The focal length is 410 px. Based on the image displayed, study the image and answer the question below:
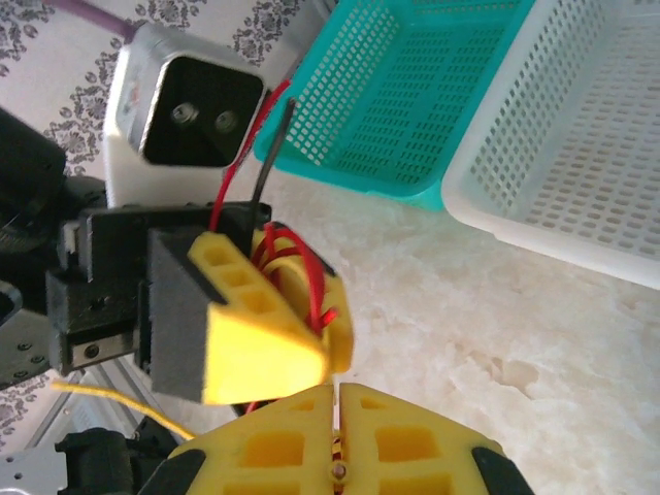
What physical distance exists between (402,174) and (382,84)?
0.554 feet

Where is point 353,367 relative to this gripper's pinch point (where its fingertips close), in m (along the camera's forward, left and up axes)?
(0.341, -0.024, -0.089)

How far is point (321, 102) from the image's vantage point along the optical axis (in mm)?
546

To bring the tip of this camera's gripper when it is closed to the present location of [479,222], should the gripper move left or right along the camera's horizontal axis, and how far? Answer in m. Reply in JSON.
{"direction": "right", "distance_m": 0.115}

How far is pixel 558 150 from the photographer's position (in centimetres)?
40.7

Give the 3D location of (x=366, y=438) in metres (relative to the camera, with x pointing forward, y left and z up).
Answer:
(0.068, -0.006, -0.032)

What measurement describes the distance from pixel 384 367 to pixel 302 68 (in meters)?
0.381

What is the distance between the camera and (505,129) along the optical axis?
370 millimetres

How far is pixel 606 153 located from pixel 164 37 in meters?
0.406

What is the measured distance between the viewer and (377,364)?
42.1 cm

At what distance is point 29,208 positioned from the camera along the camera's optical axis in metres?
0.181

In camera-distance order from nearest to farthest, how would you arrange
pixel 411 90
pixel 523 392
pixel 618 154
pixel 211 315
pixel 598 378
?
1. pixel 211 315
2. pixel 598 378
3. pixel 523 392
4. pixel 618 154
5. pixel 411 90

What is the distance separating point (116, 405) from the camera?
602 mm

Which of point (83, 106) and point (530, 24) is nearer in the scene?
point (530, 24)

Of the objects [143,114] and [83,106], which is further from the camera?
[83,106]

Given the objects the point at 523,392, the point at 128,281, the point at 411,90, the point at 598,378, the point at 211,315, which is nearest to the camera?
the point at 211,315

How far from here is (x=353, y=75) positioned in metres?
0.567

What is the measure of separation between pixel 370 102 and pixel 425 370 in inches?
14.90

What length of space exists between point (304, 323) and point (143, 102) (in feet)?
0.289

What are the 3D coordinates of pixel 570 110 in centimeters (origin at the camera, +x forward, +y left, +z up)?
(41.4, -24.8, 14.5)

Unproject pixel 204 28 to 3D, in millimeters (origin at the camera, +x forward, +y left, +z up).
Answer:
(638, 199, 354)

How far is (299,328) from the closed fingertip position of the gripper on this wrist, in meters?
0.036

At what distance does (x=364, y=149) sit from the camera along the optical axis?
0.552m

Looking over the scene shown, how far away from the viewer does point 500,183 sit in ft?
1.249

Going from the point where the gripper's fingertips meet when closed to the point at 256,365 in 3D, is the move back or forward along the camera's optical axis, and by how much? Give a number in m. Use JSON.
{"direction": "forward", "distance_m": 0.030}

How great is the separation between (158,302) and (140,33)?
0.087 m

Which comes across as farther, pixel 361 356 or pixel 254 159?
pixel 254 159
